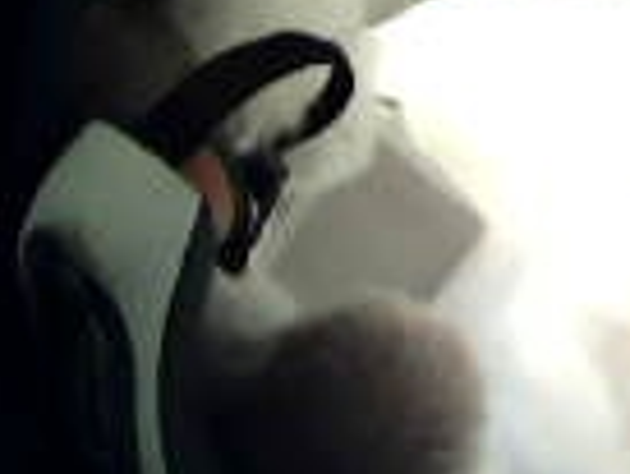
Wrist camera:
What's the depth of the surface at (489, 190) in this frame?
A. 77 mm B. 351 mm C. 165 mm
B
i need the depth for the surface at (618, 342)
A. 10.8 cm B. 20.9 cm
B
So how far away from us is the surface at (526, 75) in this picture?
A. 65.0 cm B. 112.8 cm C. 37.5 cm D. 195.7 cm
C
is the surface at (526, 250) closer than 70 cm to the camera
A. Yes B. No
A
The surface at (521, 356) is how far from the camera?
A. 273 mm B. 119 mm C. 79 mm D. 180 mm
A
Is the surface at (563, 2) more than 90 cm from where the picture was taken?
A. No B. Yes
A
